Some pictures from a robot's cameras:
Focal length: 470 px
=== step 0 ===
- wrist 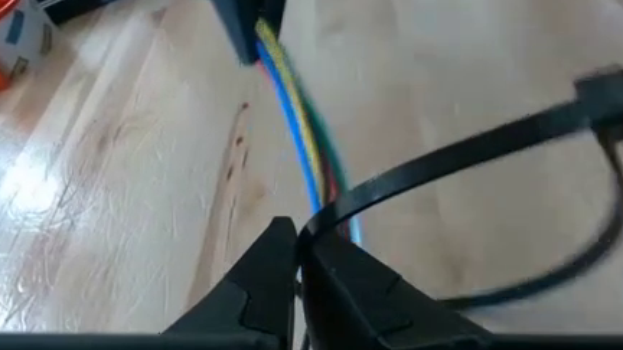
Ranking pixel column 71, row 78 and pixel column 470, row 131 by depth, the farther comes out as pixel column 71, row 78.
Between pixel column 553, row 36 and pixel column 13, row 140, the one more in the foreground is pixel column 553, row 36.
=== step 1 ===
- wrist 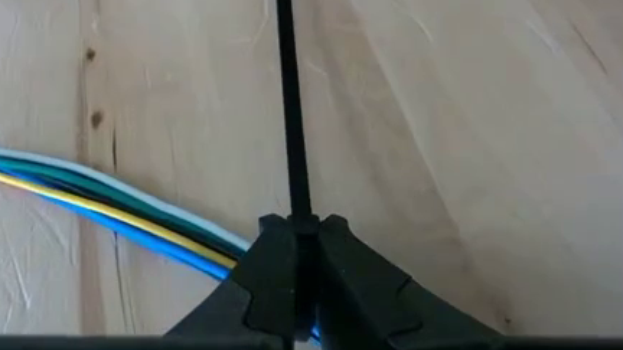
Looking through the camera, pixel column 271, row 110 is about 12.7 centimetres away.
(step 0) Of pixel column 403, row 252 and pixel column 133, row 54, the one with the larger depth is pixel column 133, row 54.
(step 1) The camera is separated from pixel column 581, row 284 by 10.3 centimetres.
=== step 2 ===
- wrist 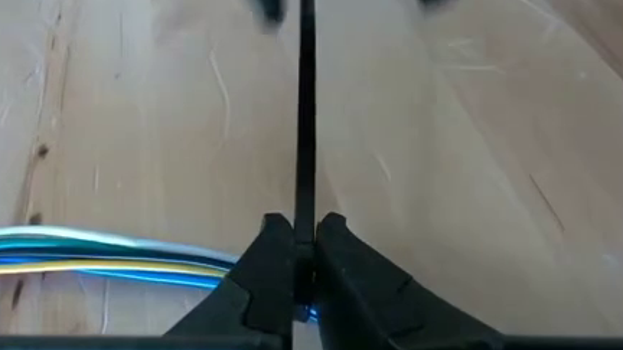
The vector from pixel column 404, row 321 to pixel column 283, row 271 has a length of 2.2 centimetres.
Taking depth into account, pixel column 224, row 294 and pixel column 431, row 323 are 2.9 centimetres apart.
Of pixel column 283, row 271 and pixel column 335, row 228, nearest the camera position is pixel column 283, row 271.
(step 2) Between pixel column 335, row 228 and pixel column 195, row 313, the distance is 4.2 centimetres.
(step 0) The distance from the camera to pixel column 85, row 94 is 33.6 centimetres.
